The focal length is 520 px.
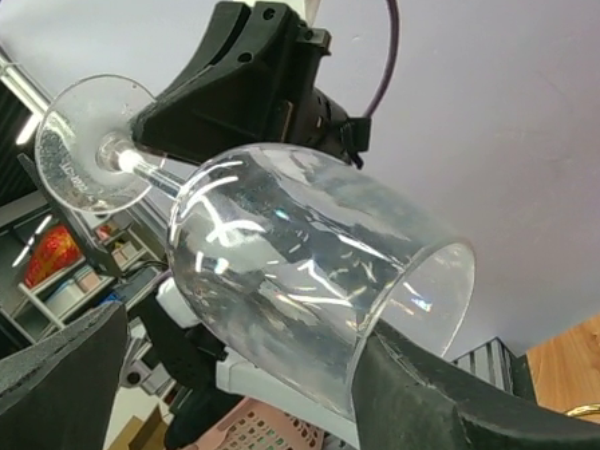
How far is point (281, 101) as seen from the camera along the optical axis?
307 millimetres

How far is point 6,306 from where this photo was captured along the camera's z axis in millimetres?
3985

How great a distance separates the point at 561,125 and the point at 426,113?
0.543 ft

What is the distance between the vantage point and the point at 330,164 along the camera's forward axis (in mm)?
165

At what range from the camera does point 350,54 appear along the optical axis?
72.4 centimetres

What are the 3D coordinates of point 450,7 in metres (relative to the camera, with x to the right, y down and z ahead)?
(0.185, -0.269, 0.671)

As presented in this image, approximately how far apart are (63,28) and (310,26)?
2.108 ft

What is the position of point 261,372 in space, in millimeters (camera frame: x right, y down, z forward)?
(-41, 158, 549)

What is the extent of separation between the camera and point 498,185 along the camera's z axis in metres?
0.734

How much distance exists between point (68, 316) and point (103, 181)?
4.251 meters

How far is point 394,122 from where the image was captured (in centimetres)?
73.8

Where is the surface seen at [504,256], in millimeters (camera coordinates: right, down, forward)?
(290, 46, 768)

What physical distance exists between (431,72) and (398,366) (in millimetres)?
663

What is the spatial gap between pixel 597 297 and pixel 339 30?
1.692 ft

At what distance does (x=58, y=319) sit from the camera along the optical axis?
396.9 cm

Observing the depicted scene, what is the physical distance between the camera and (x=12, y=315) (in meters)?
3.980

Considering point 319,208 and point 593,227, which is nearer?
point 319,208

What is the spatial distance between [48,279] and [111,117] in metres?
4.327

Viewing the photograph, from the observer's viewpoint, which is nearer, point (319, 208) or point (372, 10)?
point (319, 208)

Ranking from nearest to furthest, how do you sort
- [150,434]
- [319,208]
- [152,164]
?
[319,208]
[152,164]
[150,434]

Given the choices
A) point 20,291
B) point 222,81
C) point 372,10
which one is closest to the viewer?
point 222,81

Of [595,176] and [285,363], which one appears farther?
[595,176]

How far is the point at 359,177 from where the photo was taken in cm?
16.3
